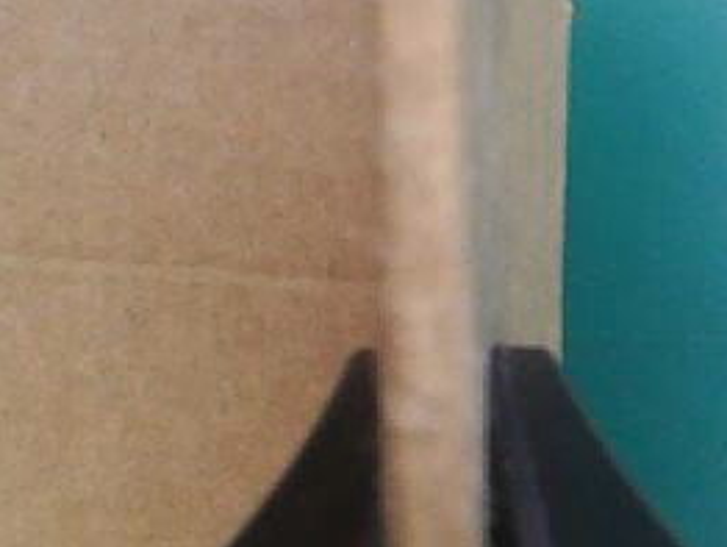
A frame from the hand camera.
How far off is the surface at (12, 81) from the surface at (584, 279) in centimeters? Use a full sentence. The estimated distance from the surface at (12, 81) to the surface at (584, 279) is 14.8 cm.
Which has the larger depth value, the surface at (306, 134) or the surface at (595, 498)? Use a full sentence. Depth comparison of the surface at (306, 134) and the surface at (595, 498): the farther is the surface at (306, 134).
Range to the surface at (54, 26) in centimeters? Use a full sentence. The estimated depth of the surface at (54, 26) from the camera is 16.7 cm.
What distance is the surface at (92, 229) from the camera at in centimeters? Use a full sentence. The camera's distance to the surface at (92, 229) comes out to 17.4 cm.
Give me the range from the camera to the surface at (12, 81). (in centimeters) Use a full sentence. In camera coordinates, the surface at (12, 81) has a depth of 17.0 cm.
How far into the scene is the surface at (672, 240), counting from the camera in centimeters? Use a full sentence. The image puts the surface at (672, 240) at a depth of 27.9 cm.
